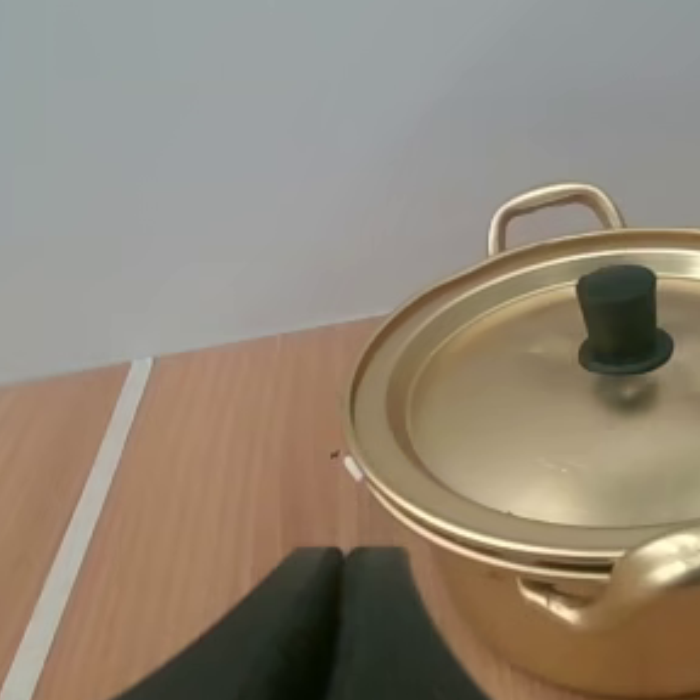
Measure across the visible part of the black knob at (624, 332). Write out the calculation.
Actual size ≈ 3.1 cm
Opposite edges: (622, 265), (626, 372)
Size in pixels = √((626 - 622)² + (372 - 265)²) = 107 px
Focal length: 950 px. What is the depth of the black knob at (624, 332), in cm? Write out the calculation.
Distance = focal length · actual size / size in pixels = 950 · 3.1 / 107 = 27.5 cm
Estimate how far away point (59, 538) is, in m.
0.374
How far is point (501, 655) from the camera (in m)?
0.274
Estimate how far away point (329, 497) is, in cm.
37.0
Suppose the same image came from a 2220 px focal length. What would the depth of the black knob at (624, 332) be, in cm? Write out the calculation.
Distance = focal length · actual size / size in pixels = 2220 · 3.1 / 107 = 64.3 cm
